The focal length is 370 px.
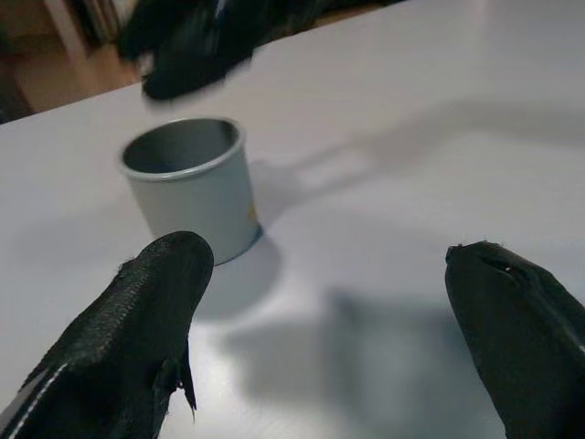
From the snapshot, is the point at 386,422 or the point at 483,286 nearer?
the point at 483,286

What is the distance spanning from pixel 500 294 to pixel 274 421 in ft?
0.457

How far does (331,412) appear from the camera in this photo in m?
0.178

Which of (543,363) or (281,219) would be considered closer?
(543,363)

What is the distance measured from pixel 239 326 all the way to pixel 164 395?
0.150 meters

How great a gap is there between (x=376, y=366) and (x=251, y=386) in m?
0.064

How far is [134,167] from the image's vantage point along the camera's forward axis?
0.236 meters

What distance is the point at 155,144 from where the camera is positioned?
0.254 meters

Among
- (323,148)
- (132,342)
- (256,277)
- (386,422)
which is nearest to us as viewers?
(132,342)

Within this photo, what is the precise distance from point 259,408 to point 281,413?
12 mm

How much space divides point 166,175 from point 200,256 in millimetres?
122

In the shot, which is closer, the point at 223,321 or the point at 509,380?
the point at 509,380

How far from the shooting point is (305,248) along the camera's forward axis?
0.261m

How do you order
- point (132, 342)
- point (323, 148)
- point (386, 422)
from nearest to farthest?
point (132, 342) < point (386, 422) < point (323, 148)

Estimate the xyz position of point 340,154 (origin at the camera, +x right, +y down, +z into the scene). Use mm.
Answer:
(41, -64, 352)

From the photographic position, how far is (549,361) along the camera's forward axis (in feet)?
0.210

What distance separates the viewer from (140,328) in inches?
2.50

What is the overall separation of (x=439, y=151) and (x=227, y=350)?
261 mm

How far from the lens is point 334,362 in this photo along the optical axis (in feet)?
0.642

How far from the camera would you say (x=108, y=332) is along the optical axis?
0.059 m

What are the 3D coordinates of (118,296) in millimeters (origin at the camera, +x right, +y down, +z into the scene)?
(-31, 13, 66)

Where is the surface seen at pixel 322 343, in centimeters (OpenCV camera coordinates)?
(1.4, 6.7, 20.5)

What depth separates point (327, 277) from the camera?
240 millimetres
